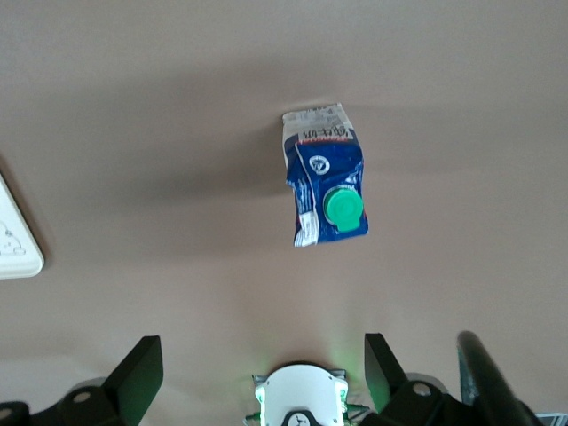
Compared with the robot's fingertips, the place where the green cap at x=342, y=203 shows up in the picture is higher.
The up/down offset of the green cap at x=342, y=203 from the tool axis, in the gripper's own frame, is 0.054 m up.
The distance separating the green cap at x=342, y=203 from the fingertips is 0.148 m.
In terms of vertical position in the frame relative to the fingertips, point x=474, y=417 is further down.
